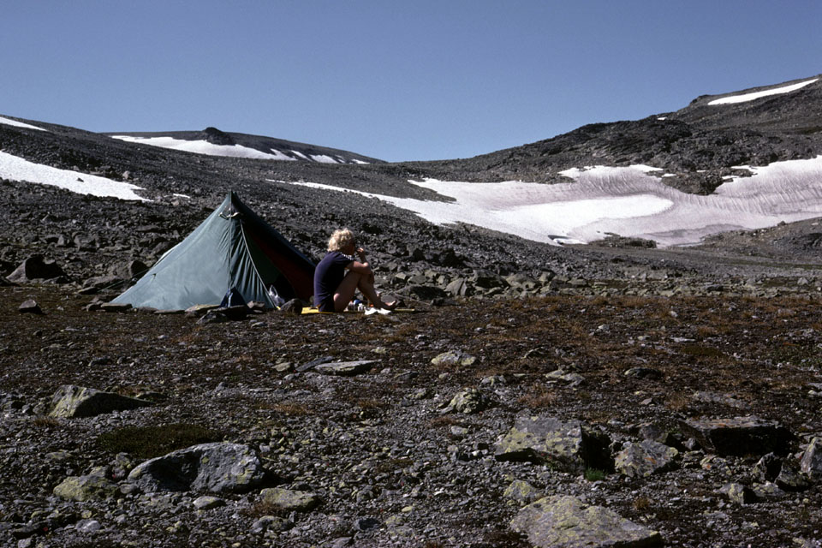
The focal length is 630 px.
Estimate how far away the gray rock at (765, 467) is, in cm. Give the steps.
Edges: (773, 453), (759, 480)
Real size ~ 25.0 cm
Apparent size = sqrt((773 - 759)**2 + (480 - 453)**2) = 30 px
Distance = focal length * real size / apparent size = 630 * 25.0 / 30 = 525.0 cm
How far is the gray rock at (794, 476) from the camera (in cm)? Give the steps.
Edges: (780, 467), (809, 486)
Real size ~ 27.4 cm
Apparent size = sqrt((809 - 780)**2 + (486 - 467)**2) = 35 px
Distance = focal length * real size / apparent size = 630 * 27.4 / 35 = 493.2 cm
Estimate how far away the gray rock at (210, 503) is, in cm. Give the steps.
Edges: (192, 502), (224, 502)
Real size ~ 25.8 cm
Apparent size = 224 - 192 = 32 px
Distance = focal length * real size / apparent size = 630 * 25.8 / 32 = 507.9 cm
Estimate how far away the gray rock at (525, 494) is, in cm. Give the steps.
Edges: (511, 483), (537, 500)
Real size ~ 25.5 cm
Apparent size = sqrt((537 - 511)**2 + (500 - 483)**2) = 31 px
Distance = focal length * real size / apparent size = 630 * 25.5 / 31 = 518.2 cm
